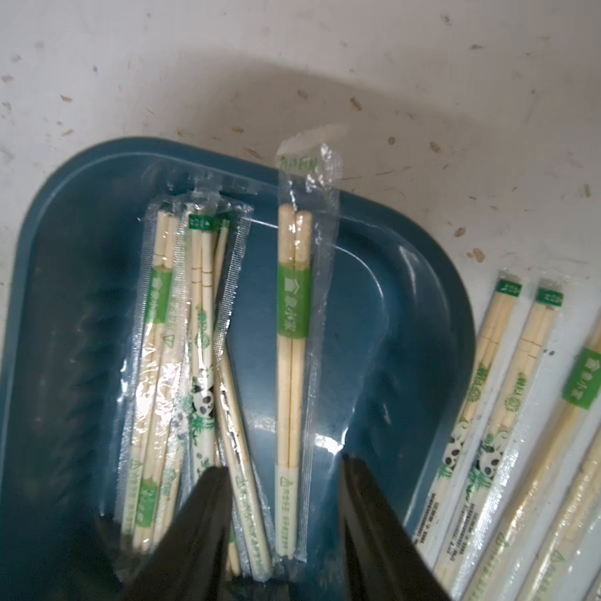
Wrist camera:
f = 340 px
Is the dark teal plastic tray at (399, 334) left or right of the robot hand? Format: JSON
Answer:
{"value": "right"}
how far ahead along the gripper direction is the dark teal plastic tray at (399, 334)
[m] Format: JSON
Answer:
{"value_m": 0.076}
